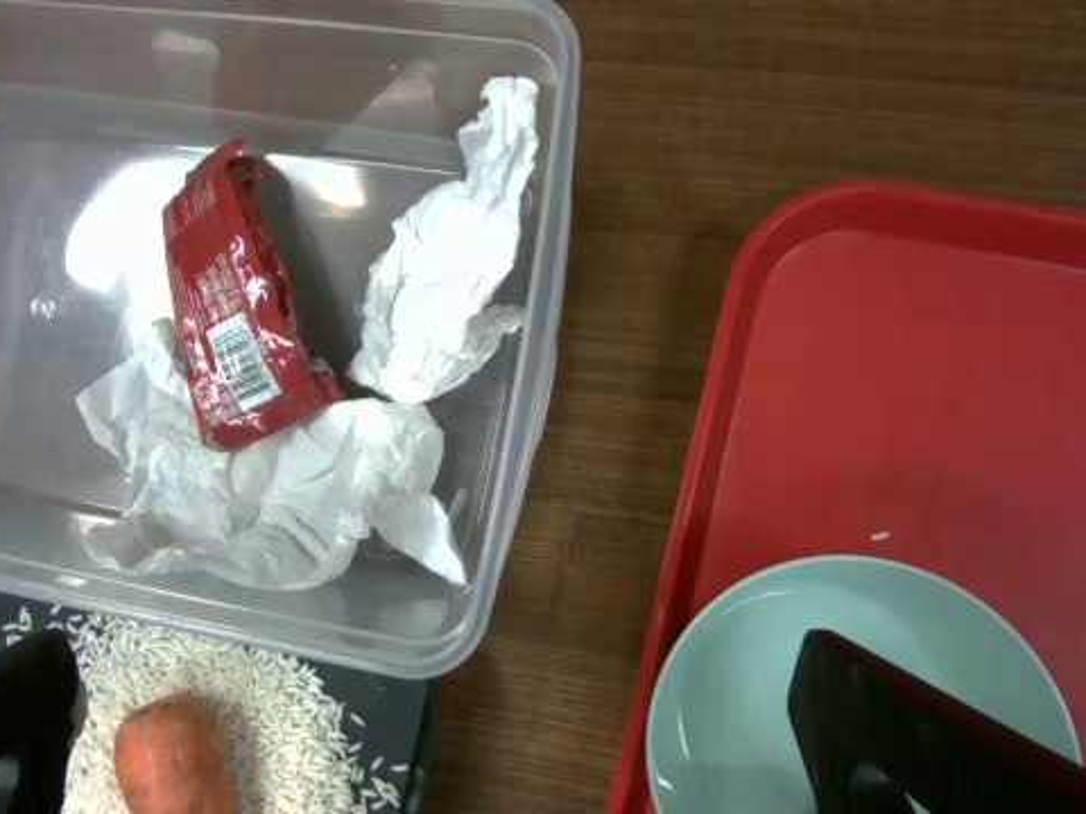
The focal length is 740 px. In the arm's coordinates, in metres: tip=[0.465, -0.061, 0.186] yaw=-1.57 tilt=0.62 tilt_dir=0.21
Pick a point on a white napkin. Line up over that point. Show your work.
White napkin: at (433, 331)
Spot straight below the gripper: (488, 598)
Offset right in the image ≈ -0.024 m
Offset up in the image ≈ 0.083 m
Image right, in the arm's axes = (cos(yaw), sin(yaw)) = (cos(-1.57), sin(-1.57)) = (0.001, -1.000)
Image up, in the arm's axes = (-sin(yaw), cos(yaw)) = (1.000, 0.001)
Move = offset right × image right + offset up × image up = -0.024 × (0.001, -1.000) + 0.083 × (1.000, 0.001) = (0.083, 0.024) m
New position = tip + move = (0.465, -0.061) + (0.083, 0.024) = (0.548, -0.037) m
Length of the move = √(0.083² + 0.024²) = 0.086 m
Lined up already (within 0.02 m)? 0.086 ≥ 0.02, so no
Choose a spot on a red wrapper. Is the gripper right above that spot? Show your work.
Red wrapper: at (263, 385)
Spot straight below the gripper: (488, 598)
Offset right in the image ≈ -0.086 m
Offset up in the image ≈ 0.065 m
Image right, in the arm's axes = (cos(yaw), sin(yaw)) = (cos(-1.57), sin(-1.57)) = (0.001, -1.000)
Image up, in the arm's axes = (-sin(yaw), cos(yaw)) = (1.000, 0.001)
Move = offset right × image right + offset up × image up = -0.086 × (0.001, -1.000) + 0.065 × (1.000, 0.001) = (0.065, 0.086) m
New position = tip + move = (0.465, -0.061) + (0.065, 0.086) = (0.530, 0.025) m
Length of the move = √(0.065² + 0.086²) = 0.108 m
Lined up (within 0.02 m)? 0.108 ≥ 0.02, so no
